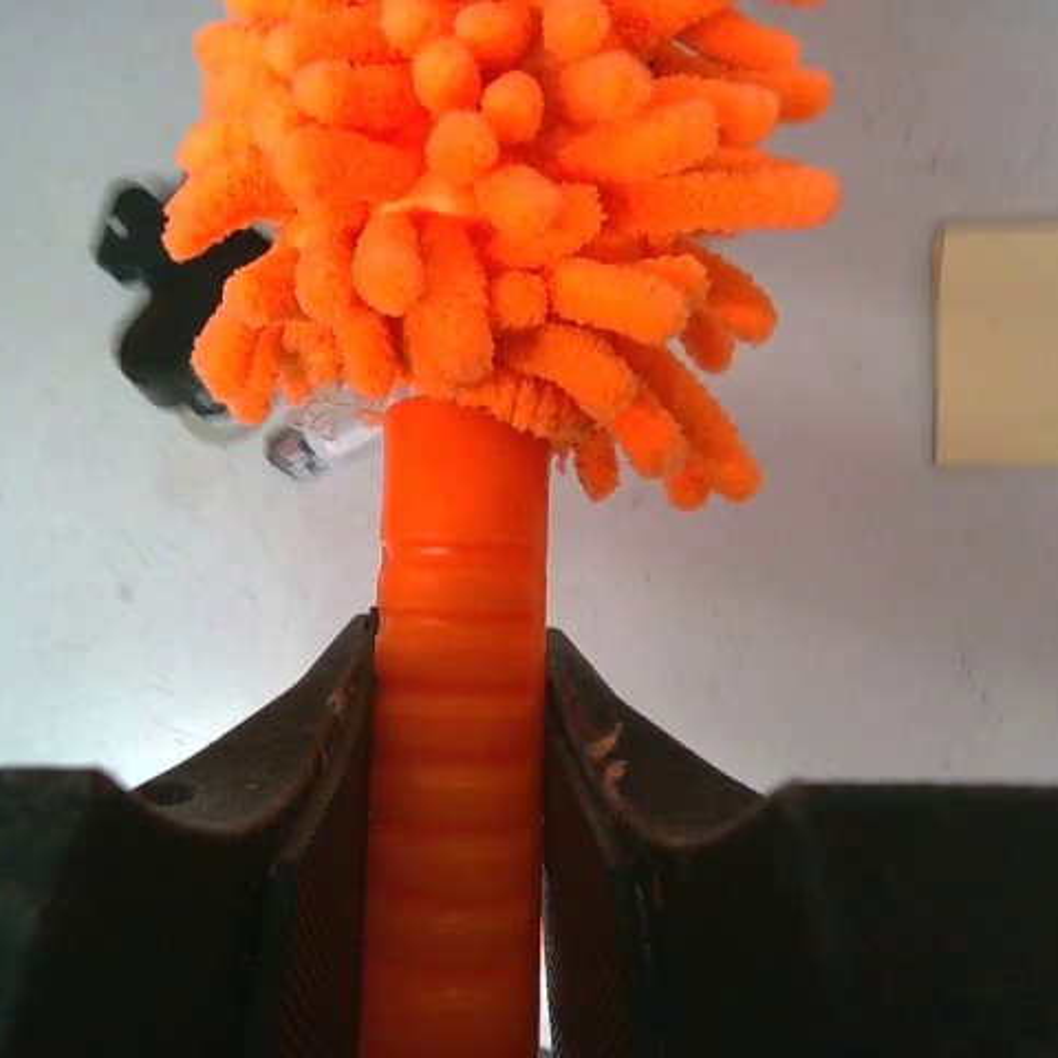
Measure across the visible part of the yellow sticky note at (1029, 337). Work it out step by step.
Real size ≈ 7.6 cm
Opposite edges: (1029, 225), (1029, 463)
Size in pixels = 463 - 225 = 238 px
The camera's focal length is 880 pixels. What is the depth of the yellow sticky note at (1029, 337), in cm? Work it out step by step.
Distance = focal length · real size / size in pixels = 880 · 7.6 / 238 = 28.1 cm
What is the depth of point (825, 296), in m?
0.29
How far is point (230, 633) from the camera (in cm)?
32.8
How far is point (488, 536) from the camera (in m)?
0.12
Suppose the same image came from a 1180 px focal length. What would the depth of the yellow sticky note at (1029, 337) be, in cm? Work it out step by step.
Distance = focal length · real size / size in pixels = 1180 · 7.6 / 238 = 37.7 cm
